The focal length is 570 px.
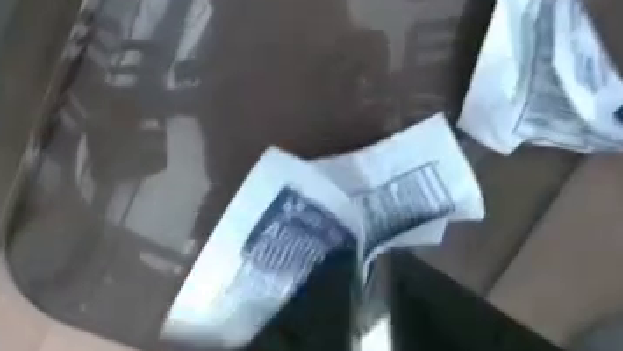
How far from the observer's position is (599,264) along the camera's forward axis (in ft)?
0.508

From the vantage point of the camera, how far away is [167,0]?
0.396 ft

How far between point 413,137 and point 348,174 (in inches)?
0.67

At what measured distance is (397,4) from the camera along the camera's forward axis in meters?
0.125

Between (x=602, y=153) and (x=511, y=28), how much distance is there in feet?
0.156

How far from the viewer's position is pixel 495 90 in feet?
0.396

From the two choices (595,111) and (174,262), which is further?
(174,262)

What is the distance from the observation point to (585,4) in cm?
12.8

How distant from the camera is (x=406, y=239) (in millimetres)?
130

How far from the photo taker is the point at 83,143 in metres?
0.131

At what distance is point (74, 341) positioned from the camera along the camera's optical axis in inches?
5.92

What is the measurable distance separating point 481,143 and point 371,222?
34mm

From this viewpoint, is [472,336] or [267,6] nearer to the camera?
[472,336]

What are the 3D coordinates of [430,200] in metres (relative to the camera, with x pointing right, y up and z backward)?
(0.027, -0.006, -0.129)

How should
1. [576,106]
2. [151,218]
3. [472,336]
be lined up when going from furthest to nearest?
[151,218] > [576,106] > [472,336]

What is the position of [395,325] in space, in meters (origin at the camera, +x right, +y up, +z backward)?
(0.014, -0.025, -0.095)

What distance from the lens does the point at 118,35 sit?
0.402 feet

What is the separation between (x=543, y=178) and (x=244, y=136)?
76mm

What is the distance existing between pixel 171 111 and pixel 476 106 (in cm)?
6.8

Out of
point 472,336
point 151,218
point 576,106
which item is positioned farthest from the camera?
point 151,218

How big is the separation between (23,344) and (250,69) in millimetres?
95

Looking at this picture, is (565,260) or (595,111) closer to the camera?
(595,111)

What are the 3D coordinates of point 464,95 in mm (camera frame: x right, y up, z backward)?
(36, 19, -134)
